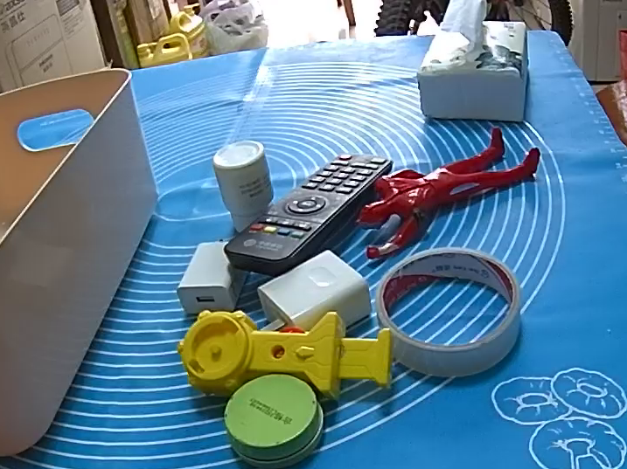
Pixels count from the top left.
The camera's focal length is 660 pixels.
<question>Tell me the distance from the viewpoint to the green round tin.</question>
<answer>12.6 inches.</answer>
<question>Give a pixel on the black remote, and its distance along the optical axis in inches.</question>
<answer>(313, 226), 16.3 inches</answer>
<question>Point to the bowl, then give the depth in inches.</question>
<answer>Not visible.</answer>
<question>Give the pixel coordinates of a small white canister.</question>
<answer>(243, 182)</answer>
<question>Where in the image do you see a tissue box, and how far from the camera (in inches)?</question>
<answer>(475, 78), 20.7 inches</answer>
